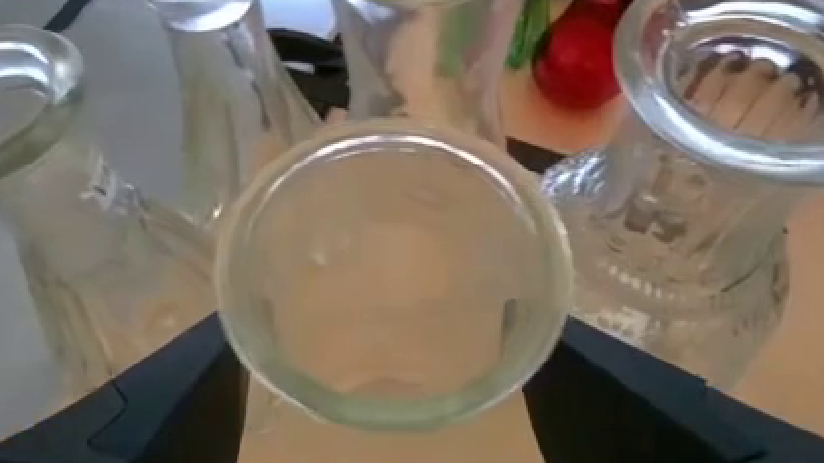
1. How far left or right should I steer the arm to line up with the red vase at (574, 66)?
158 mm right
2. How much should the hand move up or down, in its own frame, to line up with the red vase at (574, 66)?
5 mm up
3. Ignoring left-right and up-down, how far ahead of the fingers along the gripper's pointing direction is the red vase at (574, 66)?
~341 mm
